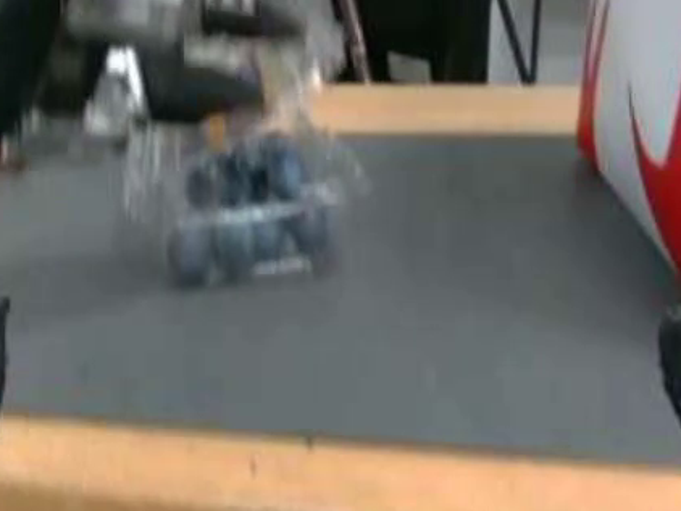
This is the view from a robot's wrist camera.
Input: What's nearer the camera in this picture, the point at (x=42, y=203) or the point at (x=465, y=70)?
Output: The point at (x=42, y=203) is closer.
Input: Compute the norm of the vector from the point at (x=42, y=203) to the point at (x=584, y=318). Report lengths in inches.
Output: Looks like 11.7 inches.
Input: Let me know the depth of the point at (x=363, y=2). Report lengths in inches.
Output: Its depth is about 107.0 inches.
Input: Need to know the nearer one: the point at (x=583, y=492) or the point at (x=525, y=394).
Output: The nearer one is the point at (x=583, y=492).
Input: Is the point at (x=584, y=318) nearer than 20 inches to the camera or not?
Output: yep
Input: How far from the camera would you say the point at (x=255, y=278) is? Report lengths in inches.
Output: Roughly 13.4 inches from the viewpoint.
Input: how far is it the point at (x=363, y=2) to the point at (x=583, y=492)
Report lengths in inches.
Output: Roughly 102.4 inches in a straight line.
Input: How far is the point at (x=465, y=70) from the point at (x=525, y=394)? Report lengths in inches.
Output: Approximately 82.0 inches.
